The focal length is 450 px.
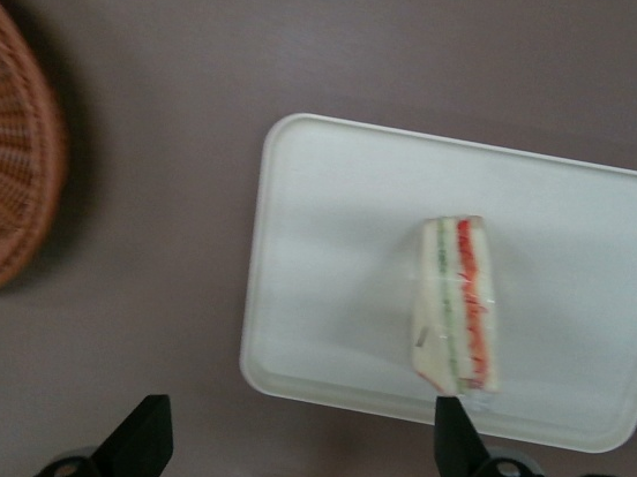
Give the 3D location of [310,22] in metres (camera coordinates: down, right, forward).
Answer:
(-0.170, -0.005, 0.358)

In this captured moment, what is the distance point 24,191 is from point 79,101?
94 mm

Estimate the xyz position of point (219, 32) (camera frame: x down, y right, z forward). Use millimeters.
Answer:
(-165, -78, 369)

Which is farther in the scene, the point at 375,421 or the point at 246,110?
the point at 375,421

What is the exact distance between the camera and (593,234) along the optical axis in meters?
0.366

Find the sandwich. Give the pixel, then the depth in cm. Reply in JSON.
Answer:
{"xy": [457, 304], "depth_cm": 35.0}

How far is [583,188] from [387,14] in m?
0.211

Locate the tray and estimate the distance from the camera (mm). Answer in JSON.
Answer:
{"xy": [337, 231], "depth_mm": 395}

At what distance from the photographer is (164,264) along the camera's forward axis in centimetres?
42.3

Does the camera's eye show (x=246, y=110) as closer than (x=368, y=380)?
Yes

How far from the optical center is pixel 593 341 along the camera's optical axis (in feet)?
1.271

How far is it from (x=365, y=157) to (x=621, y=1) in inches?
8.61

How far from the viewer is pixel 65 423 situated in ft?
1.586

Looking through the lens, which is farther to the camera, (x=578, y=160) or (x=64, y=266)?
(x=64, y=266)

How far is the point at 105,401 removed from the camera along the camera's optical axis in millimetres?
470

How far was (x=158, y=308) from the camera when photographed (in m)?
0.436

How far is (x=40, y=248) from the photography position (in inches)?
17.06

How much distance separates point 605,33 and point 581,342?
25.6cm

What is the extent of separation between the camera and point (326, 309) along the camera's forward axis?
1.357 feet
